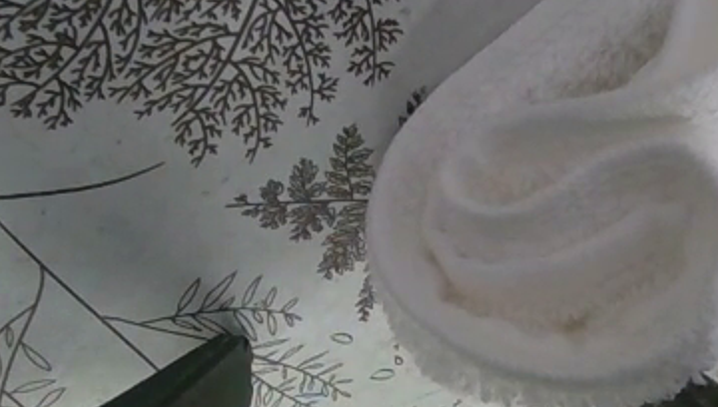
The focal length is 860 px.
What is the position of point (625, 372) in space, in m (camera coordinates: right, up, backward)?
(0.039, -0.025, -0.121)

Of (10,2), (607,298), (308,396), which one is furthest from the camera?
(308,396)

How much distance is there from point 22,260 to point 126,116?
26 mm

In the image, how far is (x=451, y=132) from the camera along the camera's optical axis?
5.16 inches

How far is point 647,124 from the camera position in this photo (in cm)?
12.2

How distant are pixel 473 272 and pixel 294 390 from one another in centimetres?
5.2

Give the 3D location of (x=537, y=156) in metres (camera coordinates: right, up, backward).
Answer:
(0.027, 0.007, -0.127)

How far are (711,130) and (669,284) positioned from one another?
0.02 metres

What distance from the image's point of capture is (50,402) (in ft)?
0.47

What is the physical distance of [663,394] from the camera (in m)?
0.12

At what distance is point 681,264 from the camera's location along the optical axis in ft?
0.39

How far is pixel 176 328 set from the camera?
0.14 m

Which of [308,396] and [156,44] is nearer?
[156,44]

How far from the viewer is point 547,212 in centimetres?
12.6

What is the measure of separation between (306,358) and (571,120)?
0.07m

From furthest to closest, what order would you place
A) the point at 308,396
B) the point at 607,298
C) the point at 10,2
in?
1. the point at 308,396
2. the point at 607,298
3. the point at 10,2

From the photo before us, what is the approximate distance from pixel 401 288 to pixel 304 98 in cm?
3.3

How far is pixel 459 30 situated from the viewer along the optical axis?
0.13m

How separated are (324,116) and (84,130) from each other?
0.03 m

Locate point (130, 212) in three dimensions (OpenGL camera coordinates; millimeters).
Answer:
(-32, -1, -126)

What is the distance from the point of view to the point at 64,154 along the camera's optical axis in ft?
0.38

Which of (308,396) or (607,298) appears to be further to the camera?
(308,396)
